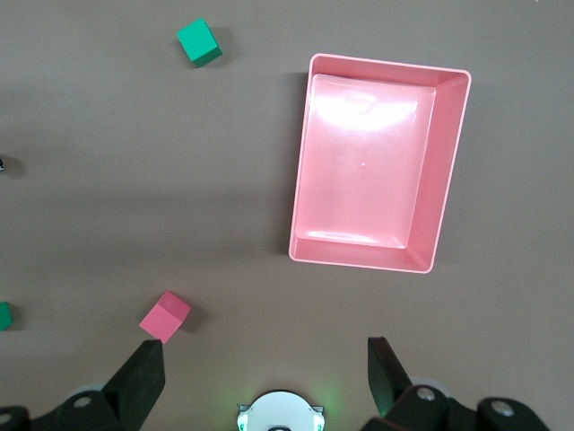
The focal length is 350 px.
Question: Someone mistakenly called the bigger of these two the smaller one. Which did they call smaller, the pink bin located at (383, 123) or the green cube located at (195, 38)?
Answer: the pink bin

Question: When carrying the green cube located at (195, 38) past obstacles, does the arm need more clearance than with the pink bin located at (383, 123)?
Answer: no

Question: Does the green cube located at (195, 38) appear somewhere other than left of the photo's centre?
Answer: no

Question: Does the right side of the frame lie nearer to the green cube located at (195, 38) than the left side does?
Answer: no

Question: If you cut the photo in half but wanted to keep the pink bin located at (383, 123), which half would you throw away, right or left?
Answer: left

